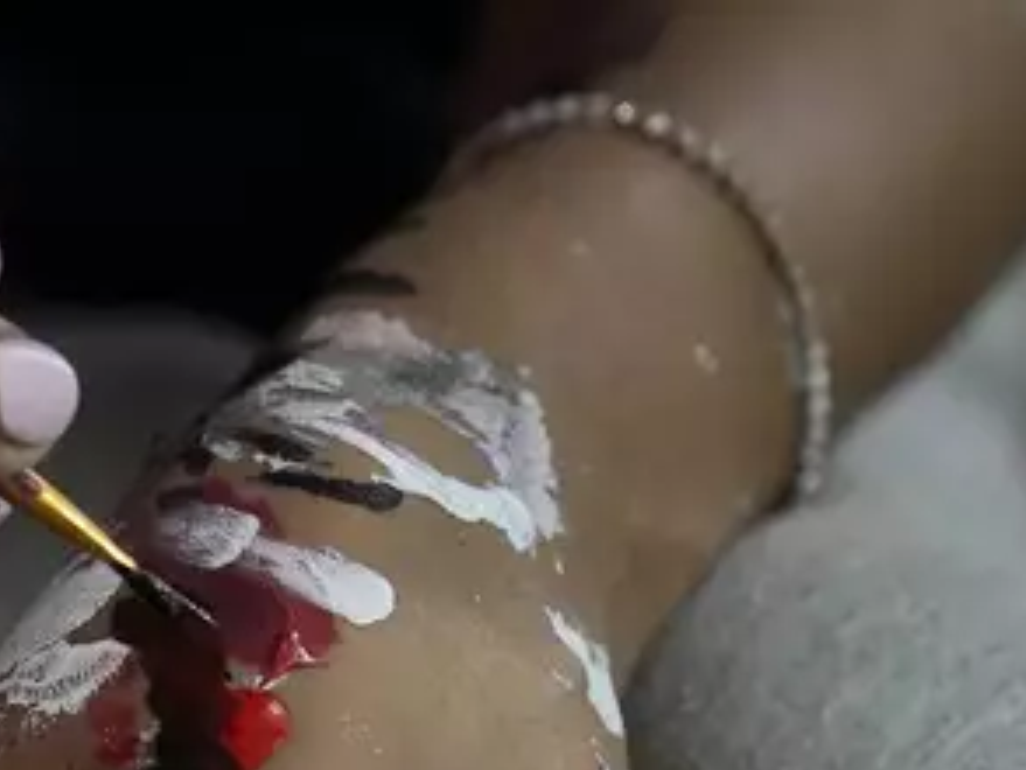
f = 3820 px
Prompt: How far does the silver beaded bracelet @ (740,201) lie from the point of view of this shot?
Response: 445 mm

